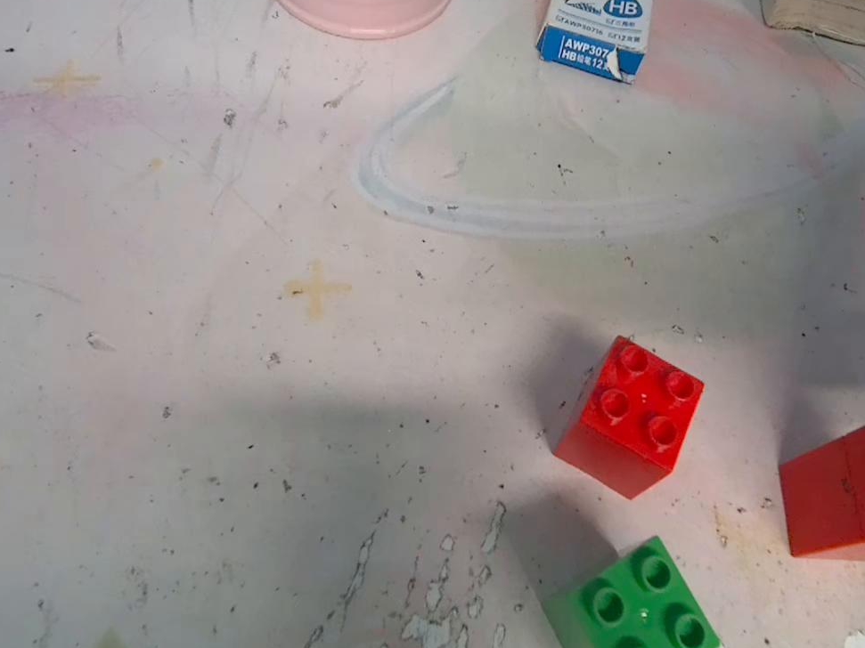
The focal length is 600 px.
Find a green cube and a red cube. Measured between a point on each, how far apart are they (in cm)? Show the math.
Green cube: at (635, 632), depth ≈ 16.2 cm
Red cube: at (623, 439), depth ≈ 18.3 cm
Difference in the image plane ≈ 4.5 cm
Depth difference = 18.3 - 16.2 = 2.1 cm
Distance = √(difference in the image plane² + depth difference²) = √(4.5² + 2.1²) = 5.0 cm
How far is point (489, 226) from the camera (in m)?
0.251
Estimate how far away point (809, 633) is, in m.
0.207
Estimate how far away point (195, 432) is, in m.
0.204
